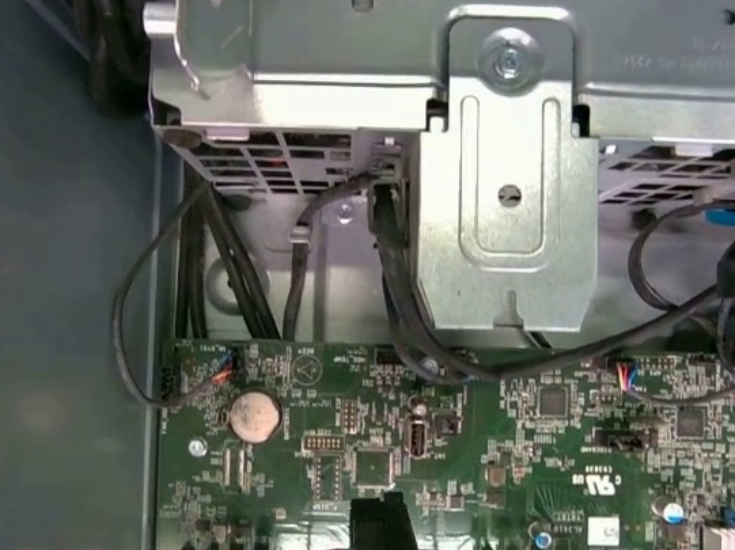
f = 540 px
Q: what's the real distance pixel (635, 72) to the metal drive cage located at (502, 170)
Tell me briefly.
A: Going straight from pixel (635, 72) to the metal drive cage located at (502, 170) covers 4.6 centimetres.
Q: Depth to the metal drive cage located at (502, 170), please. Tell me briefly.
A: The depth of the metal drive cage located at (502, 170) is 14.5 centimetres.
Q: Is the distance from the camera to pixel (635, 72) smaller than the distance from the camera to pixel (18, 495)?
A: nope
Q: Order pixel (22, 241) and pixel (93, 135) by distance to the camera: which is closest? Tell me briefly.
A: Of pixel (93, 135) and pixel (22, 241), the one nearer the lens is pixel (22, 241).
